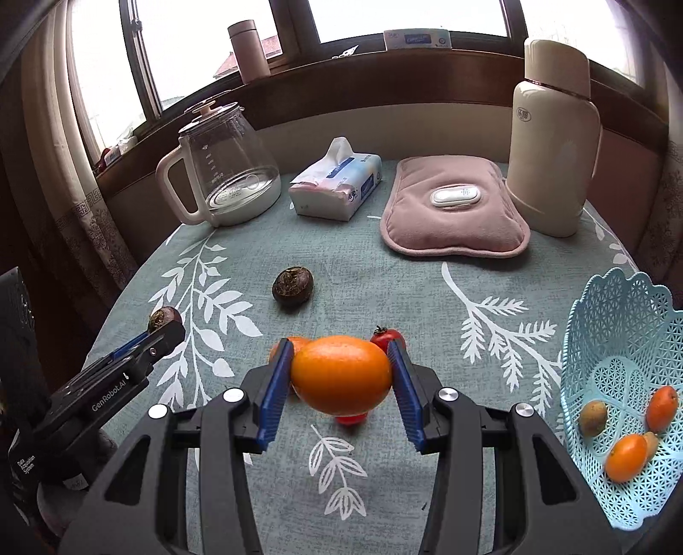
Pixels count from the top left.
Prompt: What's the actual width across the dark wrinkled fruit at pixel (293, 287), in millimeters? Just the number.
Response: 43

